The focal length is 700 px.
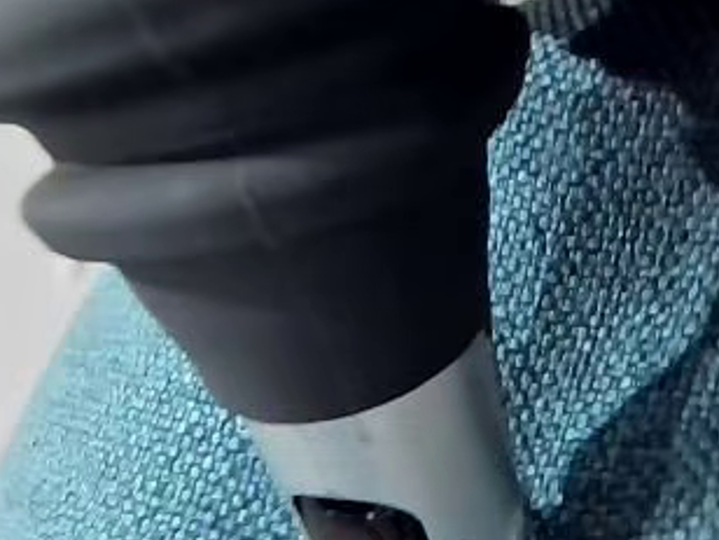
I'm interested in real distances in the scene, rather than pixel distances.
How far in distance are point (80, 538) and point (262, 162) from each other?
3.07 inches

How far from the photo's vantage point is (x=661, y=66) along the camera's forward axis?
0.093 m

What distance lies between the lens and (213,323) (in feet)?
0.214

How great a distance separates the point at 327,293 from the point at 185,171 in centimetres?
1.5

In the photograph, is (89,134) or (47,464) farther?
(47,464)

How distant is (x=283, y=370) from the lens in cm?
6.4

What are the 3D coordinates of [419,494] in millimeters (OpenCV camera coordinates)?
(6, 22, 71)

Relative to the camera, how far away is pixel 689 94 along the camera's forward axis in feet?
0.301

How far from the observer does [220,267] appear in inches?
2.49

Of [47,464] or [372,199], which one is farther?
[47,464]

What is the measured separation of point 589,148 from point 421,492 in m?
0.053

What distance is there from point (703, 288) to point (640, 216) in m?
0.013

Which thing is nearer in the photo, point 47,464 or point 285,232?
point 285,232

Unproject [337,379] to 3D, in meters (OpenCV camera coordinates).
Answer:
(-0.002, 0.010, 0.064)

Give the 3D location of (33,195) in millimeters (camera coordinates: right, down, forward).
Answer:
(-27, -7, 66)

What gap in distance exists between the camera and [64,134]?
61 millimetres

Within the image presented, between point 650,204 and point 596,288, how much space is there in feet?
0.045

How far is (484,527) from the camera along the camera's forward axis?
7.7 cm

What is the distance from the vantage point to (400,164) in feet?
0.192

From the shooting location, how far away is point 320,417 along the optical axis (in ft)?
0.215
